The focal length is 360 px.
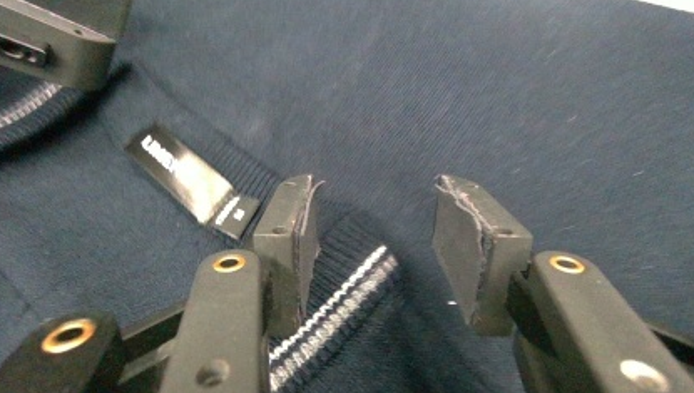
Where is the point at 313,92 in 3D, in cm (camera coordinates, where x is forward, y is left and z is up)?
(15.9, 1.5, 4.5)

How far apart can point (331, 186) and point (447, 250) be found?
55 millimetres

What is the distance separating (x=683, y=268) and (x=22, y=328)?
0.663 ft

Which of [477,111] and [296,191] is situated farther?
[477,111]

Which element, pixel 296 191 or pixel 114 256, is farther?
pixel 114 256

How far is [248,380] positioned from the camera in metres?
0.046

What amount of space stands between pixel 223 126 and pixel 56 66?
0.061m

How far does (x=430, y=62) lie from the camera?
158 mm

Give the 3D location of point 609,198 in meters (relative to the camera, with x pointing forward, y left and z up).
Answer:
(0.122, -0.089, -0.001)

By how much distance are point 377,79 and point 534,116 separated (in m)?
0.065

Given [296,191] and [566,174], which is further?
[566,174]

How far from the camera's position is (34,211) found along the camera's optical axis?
145 mm

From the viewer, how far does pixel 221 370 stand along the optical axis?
4.8 cm

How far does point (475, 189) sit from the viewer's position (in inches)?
3.65

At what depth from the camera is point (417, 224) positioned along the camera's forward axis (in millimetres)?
125

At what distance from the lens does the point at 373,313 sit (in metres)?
0.111

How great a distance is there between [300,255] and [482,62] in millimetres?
124

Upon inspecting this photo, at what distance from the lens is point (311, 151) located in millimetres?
144

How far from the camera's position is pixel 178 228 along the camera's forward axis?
0.130 meters

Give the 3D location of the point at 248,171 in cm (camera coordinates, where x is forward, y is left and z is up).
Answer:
(14.0, 3.8, 1.0)

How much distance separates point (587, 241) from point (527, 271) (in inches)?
2.39
